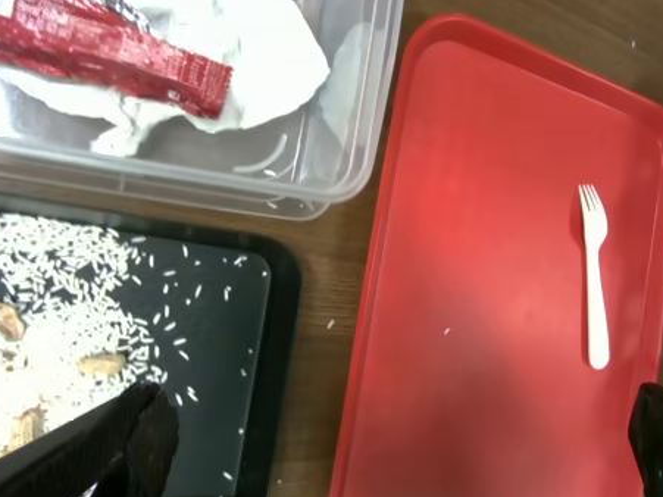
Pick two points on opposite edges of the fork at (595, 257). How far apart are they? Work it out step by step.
True size ~ 15.8 cm
Edge pixels: (592, 185), (602, 367)
Size in pixels = sqrt((602 - 592)**2 + (367 - 185)**2) = 182 px
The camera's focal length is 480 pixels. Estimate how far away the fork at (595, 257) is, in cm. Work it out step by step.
Distance = focal length * true size / size in pixels = 480 * 15.8 / 182 = 41.7 cm
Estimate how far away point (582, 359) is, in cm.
40.6
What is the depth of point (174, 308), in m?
0.268
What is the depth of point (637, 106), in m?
0.422
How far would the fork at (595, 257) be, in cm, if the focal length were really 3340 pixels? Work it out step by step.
Distance = focal length * true size / size in pixels = 3340 * 15.8 / 182 = 290.0 cm
